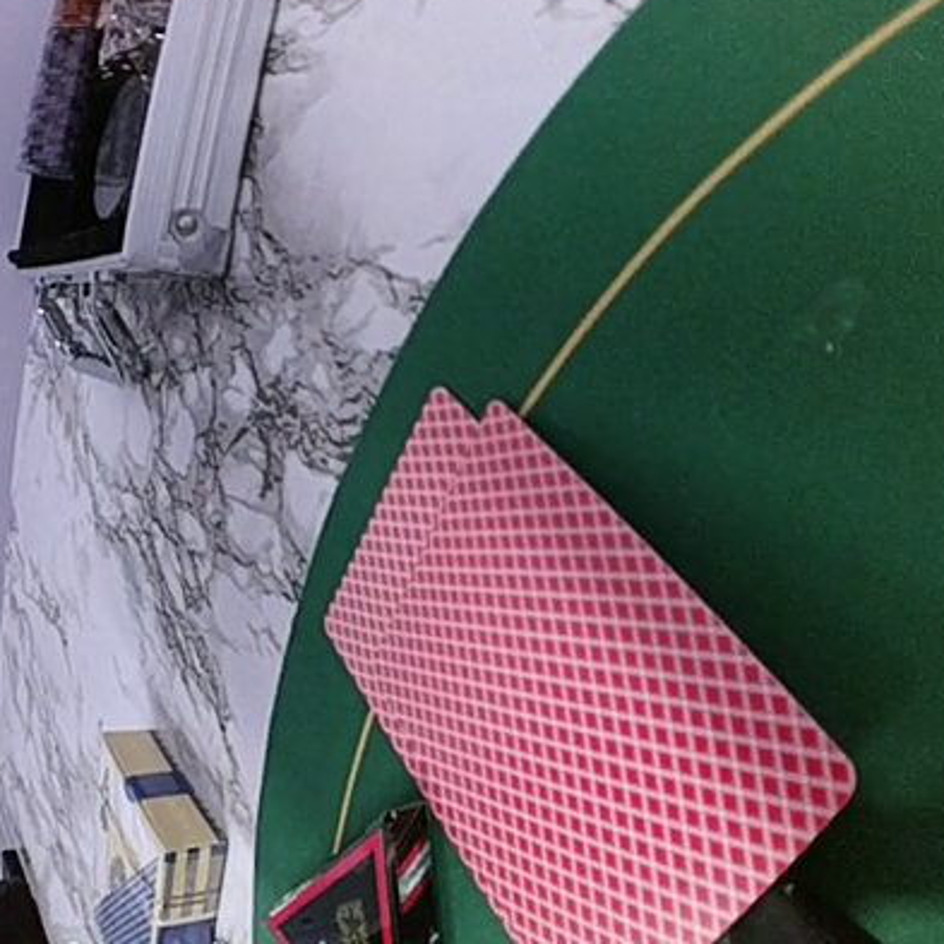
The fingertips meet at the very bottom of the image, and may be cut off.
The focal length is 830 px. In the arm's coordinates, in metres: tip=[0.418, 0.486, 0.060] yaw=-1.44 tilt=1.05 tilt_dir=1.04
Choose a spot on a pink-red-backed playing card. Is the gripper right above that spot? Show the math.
Pink-red-backed playing card: pixel (620, 772)
Going straight down, the gripper lands at: (575, 875)
Gap right in the image ≈ 0.007 m
Gap up in the image ≈ 0.017 m
Image right, in the arm's axes = (cos(yaw), sin(yaw)) = (cos(-1.44), sin(-1.44)) = (0.130, -0.991)
Image up, in the arm's axes = (-sin(yaw), cos(yaw)) = (0.991, 0.130)
Move = gap right * image right + gap up * image up = 0.007 * (0.130, -0.991) + 0.017 * (0.991, 0.130) = (0.018, -0.005) m
Target = tip + move = (0.418, 0.486) + (0.018, -0.005) = (0.436, 0.481) m
Distance to move = sqrt(0.018^2 + (-0.005)^2) = 0.019 m
Lined up (within 0.02 m)? 0.019 < 0.02, so yes
